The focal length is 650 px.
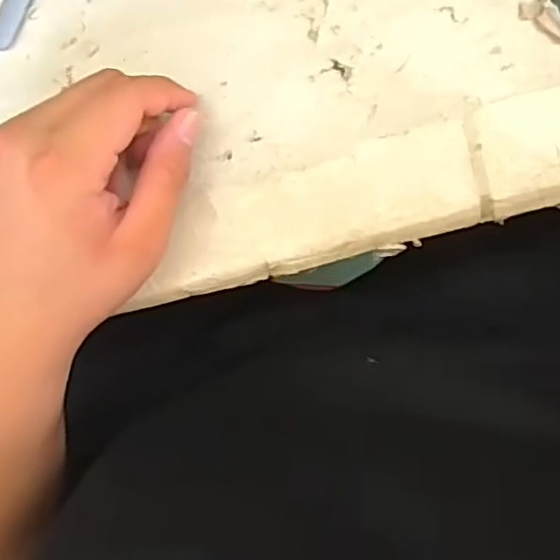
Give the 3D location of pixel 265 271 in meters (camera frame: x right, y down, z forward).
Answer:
(-0.007, -0.006, 0.324)

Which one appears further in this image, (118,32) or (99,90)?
(118,32)

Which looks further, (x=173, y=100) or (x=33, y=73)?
(x=33, y=73)

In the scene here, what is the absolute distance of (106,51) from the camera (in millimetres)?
317

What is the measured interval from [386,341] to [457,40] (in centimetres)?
18.7

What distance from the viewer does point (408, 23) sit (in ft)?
1.005

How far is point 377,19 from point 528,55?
0.075m

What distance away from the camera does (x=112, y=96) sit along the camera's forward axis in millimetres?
261

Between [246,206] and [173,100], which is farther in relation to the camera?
[246,206]

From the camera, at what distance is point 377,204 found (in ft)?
1.033

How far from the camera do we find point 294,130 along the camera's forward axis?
0.317 meters

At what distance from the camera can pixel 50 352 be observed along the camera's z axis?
11.59 inches

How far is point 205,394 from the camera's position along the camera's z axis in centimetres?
35.7

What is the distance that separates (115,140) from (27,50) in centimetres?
10.9

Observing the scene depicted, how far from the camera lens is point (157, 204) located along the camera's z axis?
28.3 cm

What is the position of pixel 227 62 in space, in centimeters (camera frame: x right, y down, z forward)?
(-2.7, -11.1, 31.6)

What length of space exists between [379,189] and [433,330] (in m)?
0.140

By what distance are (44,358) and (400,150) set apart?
192 millimetres

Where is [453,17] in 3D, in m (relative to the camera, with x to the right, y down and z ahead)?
(0.086, -0.130, 0.306)

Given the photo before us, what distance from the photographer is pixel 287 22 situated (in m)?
0.310

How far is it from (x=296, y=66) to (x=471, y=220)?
116 mm
